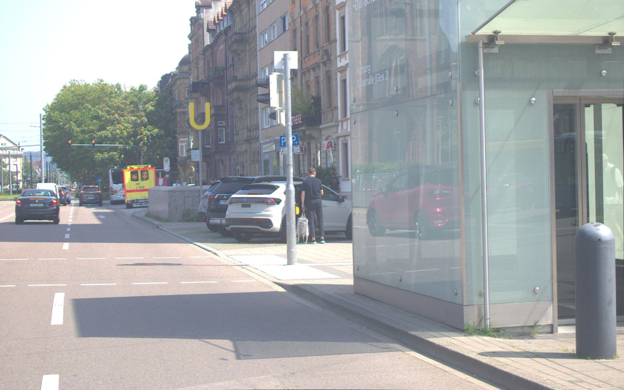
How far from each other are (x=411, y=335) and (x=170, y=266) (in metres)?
9.80

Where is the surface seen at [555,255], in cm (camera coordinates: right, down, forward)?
(218, 57, 990)

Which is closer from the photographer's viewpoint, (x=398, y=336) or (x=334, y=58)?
(x=398, y=336)

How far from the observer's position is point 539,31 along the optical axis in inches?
375

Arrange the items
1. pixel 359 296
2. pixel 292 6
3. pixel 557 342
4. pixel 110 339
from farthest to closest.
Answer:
pixel 292 6 → pixel 359 296 → pixel 110 339 → pixel 557 342

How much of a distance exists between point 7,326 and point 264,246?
1400 centimetres

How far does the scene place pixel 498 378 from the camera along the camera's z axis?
26.3 ft

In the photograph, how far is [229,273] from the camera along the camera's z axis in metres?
17.7

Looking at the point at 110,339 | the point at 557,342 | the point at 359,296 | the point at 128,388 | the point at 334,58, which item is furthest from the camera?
the point at 334,58

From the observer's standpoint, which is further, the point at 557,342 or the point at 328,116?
the point at 328,116

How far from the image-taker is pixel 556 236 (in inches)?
389

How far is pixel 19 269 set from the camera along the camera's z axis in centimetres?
1865

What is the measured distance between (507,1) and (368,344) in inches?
128

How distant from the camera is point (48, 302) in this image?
44.5ft

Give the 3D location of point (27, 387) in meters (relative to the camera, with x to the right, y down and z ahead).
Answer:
(-2.07, 1.43, 8.15)

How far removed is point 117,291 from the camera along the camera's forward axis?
14.8m

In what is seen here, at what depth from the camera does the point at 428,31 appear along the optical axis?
10.6 metres

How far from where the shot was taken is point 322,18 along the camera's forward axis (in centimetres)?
6838

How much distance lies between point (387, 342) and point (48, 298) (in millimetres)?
5518

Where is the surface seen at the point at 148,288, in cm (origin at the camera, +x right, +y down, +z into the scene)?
(-218, 131, 1506)

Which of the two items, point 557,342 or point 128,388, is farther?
point 557,342

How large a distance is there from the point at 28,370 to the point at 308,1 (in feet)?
212

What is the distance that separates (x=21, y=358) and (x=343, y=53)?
54715 millimetres
